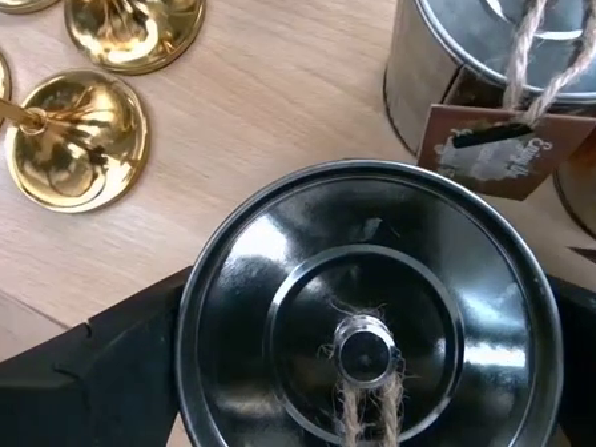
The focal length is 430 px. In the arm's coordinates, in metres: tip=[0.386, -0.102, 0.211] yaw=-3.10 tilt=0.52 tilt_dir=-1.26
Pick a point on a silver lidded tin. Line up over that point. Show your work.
Silver lidded tin: pixel (357, 288)
Going straight down, the gripper lands at: (365, 281)
Offset right in the image: about 0.000 m
Offset up in the image: about -0.001 m
Image right, in the arm's axes = (cos(yaw), sin(yaw)) = (cos(-3.10), sin(-3.10)) = (-0.999, -0.042)
Image up, in the arm's axes = (-sin(yaw), cos(yaw)) = (0.042, -0.999)
Move = offset right * image right + offset up * image up = 0.000 * (-0.999, -0.042) + (-0.001) * (0.042, -0.999) = (0.000, 0.001) m
Goal = tip + move = (0.386, -0.102) + (0.000, 0.001) = (0.386, -0.101) m
Length of the move = sqrt(0.000^2 + 0.001^2) = 0.001 m
Lined up before moving (within 0.02 m)? 0.001 < 0.02, so yes
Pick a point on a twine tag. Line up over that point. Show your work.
Twine tag: pixel (504, 152)
Going straight down, the gripper lands at: (365, 281)
Offset right in the image: about 0.036 m
Offset up in the image: about 0.034 m
Image right, in the arm's axes = (cos(yaw), sin(yaw)) = (cos(-3.10), sin(-3.10)) = (-0.999, -0.042)
Image up, in the arm's axes = (-sin(yaw), cos(yaw)) = (0.042, -0.999)
Move = offset right * image right + offset up * image up = 0.036 * (-0.999, -0.042) + 0.034 * (0.042, -0.999) = (-0.035, -0.035) m
Goal = tip + move = (0.386, -0.102) + (-0.035, -0.035) = (0.351, -0.137) m
Length of the move = sqrt((-0.035)^2 + (-0.035)^2) = 0.049 m
Lined up before moving (within 0.02 m)? 0.049 >= 0.02, so no
